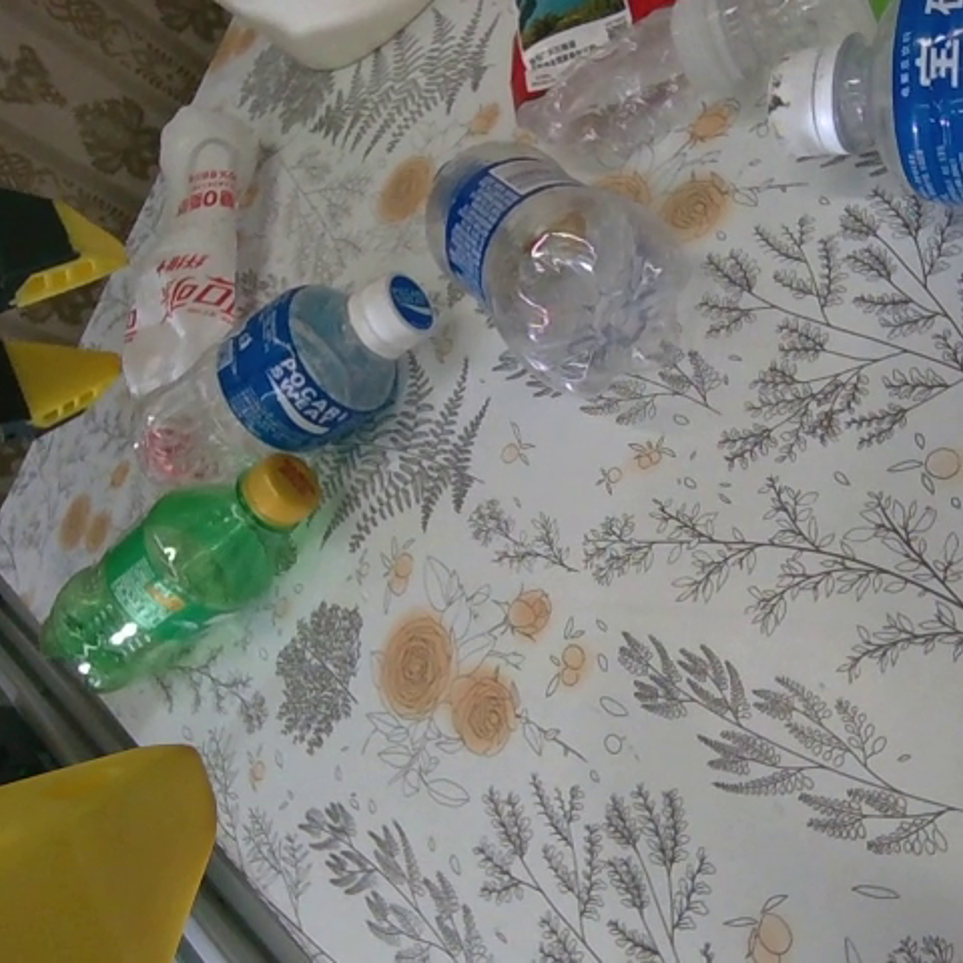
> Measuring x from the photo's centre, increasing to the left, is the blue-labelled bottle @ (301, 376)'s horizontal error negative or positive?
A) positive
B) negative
A
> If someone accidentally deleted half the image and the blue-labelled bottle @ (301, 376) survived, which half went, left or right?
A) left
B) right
B
